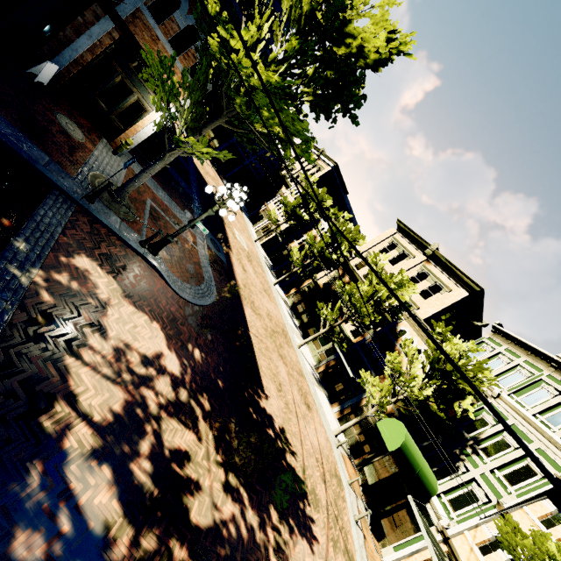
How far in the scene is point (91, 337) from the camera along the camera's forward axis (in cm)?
581

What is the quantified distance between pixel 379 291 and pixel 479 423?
9919 mm

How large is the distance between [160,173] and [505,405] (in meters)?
24.0

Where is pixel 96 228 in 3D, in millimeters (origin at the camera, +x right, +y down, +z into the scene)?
(-5217, -1482, 7969)

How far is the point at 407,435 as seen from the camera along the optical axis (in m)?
14.4

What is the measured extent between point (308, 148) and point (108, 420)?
874 cm

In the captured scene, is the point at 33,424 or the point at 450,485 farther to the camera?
the point at 450,485

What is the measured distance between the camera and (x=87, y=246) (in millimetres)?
7195

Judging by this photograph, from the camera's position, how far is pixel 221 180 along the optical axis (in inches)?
1524

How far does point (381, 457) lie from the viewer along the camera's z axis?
18344mm

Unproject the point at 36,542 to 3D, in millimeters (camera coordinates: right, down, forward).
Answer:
(-3021, 3238, 3471)

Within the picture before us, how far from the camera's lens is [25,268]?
535cm

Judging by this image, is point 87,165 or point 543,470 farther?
point 87,165

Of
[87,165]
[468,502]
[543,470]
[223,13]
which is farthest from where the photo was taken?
[468,502]

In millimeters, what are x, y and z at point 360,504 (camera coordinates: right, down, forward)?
(4390, 12257, 15352)

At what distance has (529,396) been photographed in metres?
16.7

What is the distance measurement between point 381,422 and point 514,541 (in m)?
8.41

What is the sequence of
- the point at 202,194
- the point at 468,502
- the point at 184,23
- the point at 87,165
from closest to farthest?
the point at 87,165 → the point at 184,23 → the point at 468,502 → the point at 202,194

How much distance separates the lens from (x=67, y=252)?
21.4 ft

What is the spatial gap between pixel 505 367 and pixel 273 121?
2142 cm

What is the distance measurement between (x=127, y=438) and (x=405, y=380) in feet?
48.2

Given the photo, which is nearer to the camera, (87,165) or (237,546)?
(237,546)

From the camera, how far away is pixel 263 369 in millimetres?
13766
